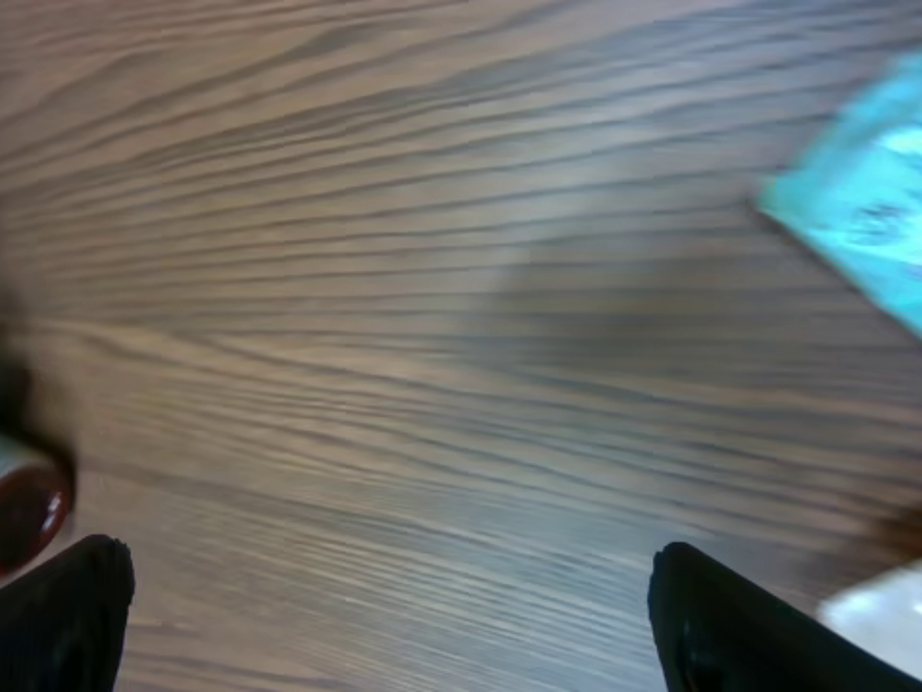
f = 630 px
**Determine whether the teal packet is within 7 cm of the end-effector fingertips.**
no

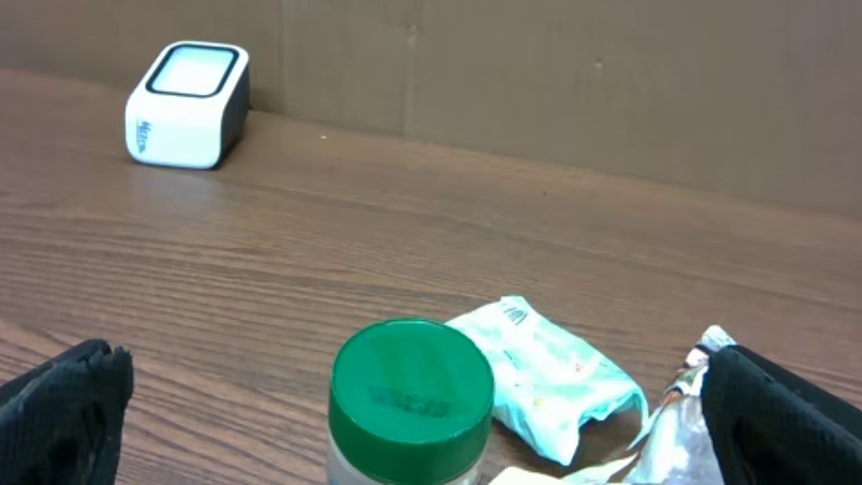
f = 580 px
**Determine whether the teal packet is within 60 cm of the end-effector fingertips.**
yes

